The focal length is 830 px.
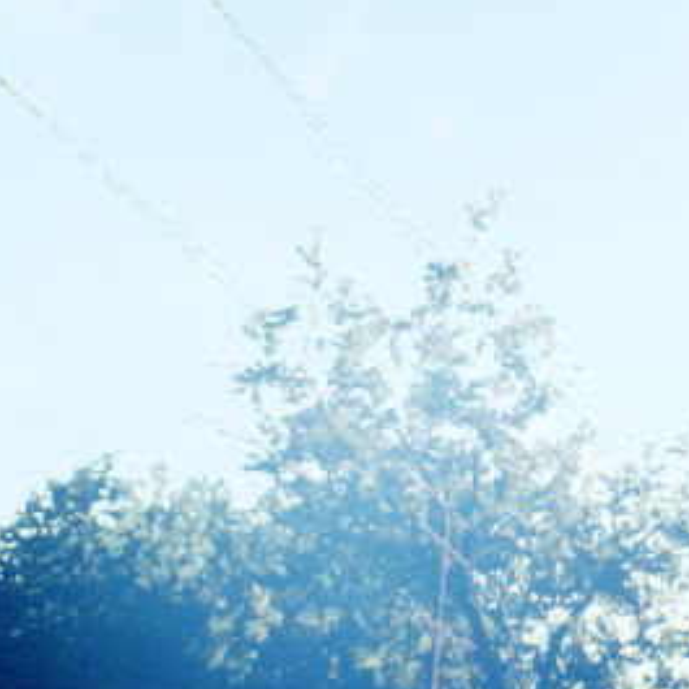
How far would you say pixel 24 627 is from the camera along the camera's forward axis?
54.6m

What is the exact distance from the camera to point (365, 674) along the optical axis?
172 ft

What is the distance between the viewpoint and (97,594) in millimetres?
58304

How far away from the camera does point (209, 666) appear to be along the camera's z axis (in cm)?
5017

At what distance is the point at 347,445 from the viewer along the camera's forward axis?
34293 millimetres

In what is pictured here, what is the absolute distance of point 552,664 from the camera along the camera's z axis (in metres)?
28.2

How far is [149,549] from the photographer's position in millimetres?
60855

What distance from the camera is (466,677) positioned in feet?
187

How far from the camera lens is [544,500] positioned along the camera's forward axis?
2849cm
